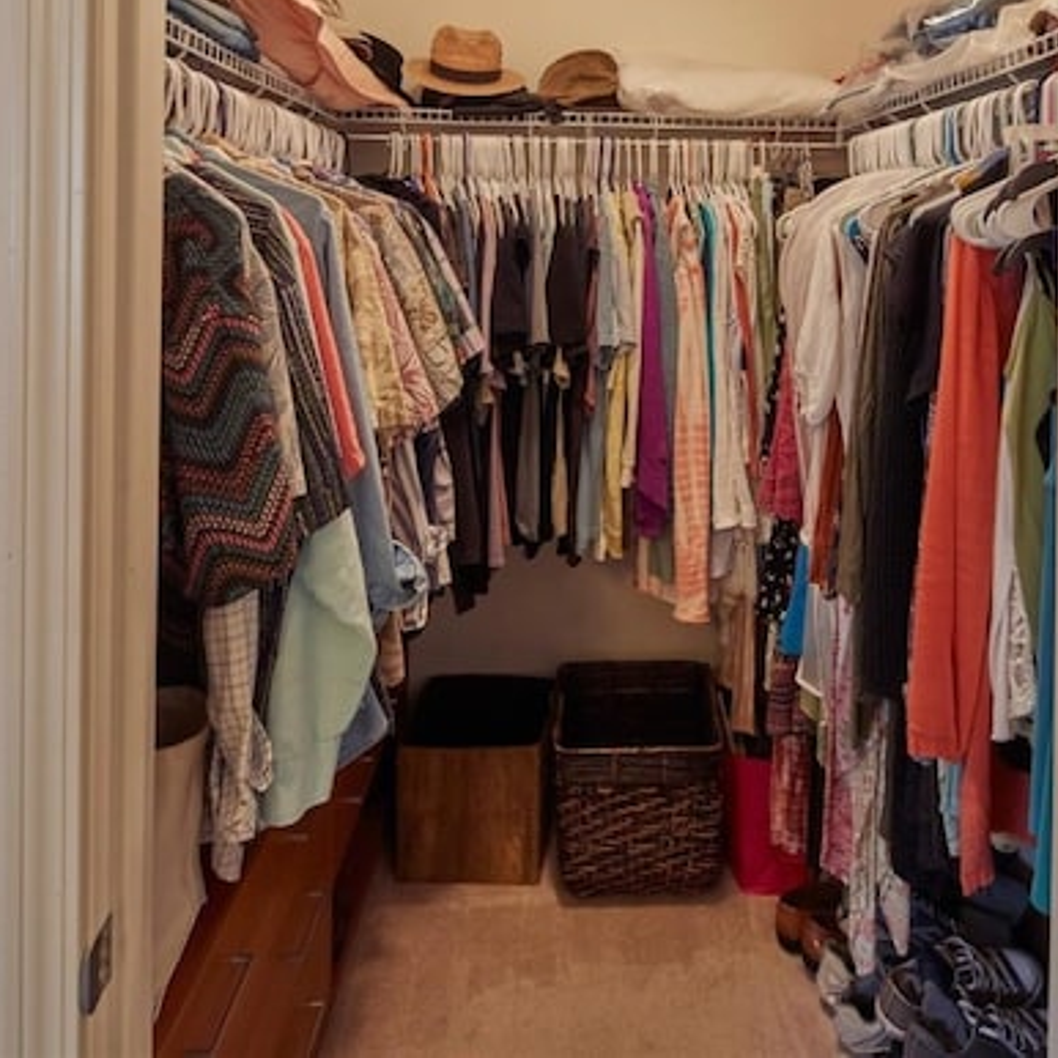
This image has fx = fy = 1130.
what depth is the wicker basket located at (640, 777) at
approx. 267 centimetres
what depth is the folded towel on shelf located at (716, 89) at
approx. 271 centimetres
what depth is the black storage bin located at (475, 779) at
approx. 279 centimetres
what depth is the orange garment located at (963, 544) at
approx. 162 centimetres
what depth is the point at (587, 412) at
approx. 253 centimetres
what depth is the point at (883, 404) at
approx. 174 centimetres
